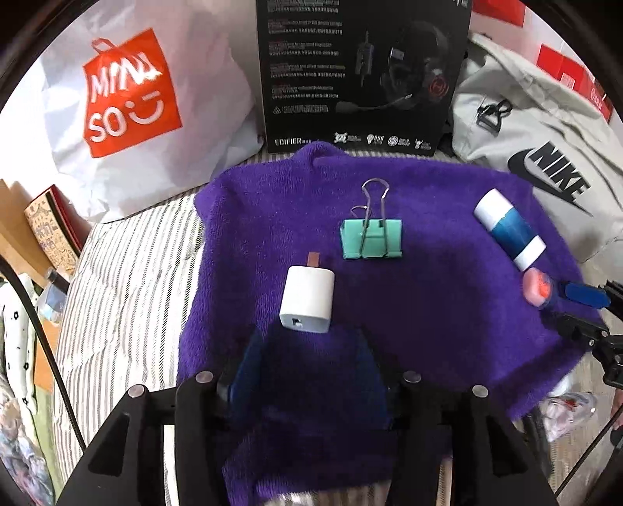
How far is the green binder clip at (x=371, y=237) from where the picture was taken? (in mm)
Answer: About 157 mm.
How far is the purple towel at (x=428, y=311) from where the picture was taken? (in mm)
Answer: About 143 mm.
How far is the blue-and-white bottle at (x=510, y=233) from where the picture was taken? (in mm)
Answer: About 151 mm.
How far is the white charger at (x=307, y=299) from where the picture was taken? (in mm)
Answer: About 120 mm.
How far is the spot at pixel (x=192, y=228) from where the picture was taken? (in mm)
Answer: About 189 mm.
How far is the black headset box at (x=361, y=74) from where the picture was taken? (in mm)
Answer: About 167 mm.
